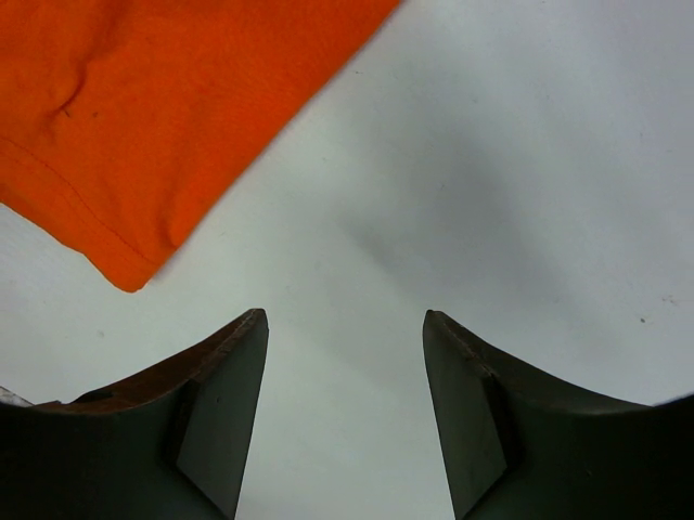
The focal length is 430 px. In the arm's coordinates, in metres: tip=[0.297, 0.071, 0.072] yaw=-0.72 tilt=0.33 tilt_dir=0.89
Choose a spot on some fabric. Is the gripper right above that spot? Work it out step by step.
Fabric: pixel (141, 103)
Going straight down, the gripper lands at: (346, 228)
Gap right in the picture: about -0.087 m
Gap up in the picture: about 0.061 m
Picture right, in the arm's axes = (cos(yaw), sin(yaw)) = (cos(-0.72), sin(-0.72)) = (0.752, -0.659)
Picture up, in the arm's axes = (-sin(yaw), cos(yaw)) = (0.659, 0.752)
Move = gap right * picture right + gap up * picture up = -0.087 * (0.752, -0.659) + 0.061 * (0.659, 0.752) = (-0.025, 0.103) m
Goal = tip + move = (0.297, 0.071) + (-0.025, 0.103) = (0.272, 0.174) m
Distance to move = sqrt((-0.025)^2 + 0.103^2) = 0.106 m
Lined up (within 0.02 m)? 0.106 >= 0.02, so no
